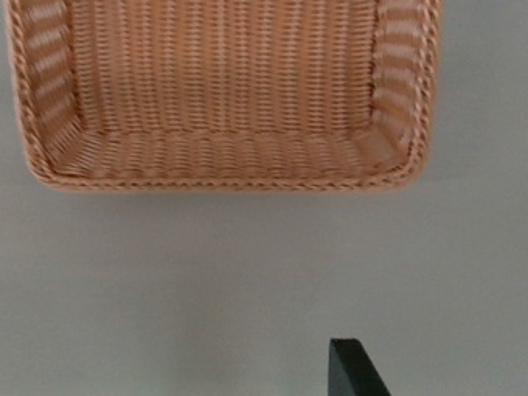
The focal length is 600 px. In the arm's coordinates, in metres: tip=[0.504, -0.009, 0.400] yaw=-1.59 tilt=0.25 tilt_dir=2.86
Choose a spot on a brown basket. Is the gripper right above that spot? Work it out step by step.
Brown basket: pixel (211, 39)
Going straight down, the gripper lands at: (207, 48)
Gap right in the image ~ 0.004 m
Gap up in the image ~ 0.008 m
Image right, in the arm's axes = (cos(yaw), sin(yaw)) = (cos(-1.59), sin(-1.59)) = (-0.019, -1.000)
Image up, in the arm's axes = (-sin(yaw), cos(yaw)) = (1.000, -0.019)
Move = gap right * image right + gap up * image up = 0.004 * (-0.019, -1.000) + 0.008 * (1.000, -0.019) = (0.008, -0.004) m
Goal = tip + move = (0.504, -0.009) + (0.008, -0.004) = (0.512, -0.013) m
Length of the move = sqrt(0.008**2 + (-0.004)**2) = 0.009 m
Lined up (within 0.02 m)? 0.009 < 0.02, so yes
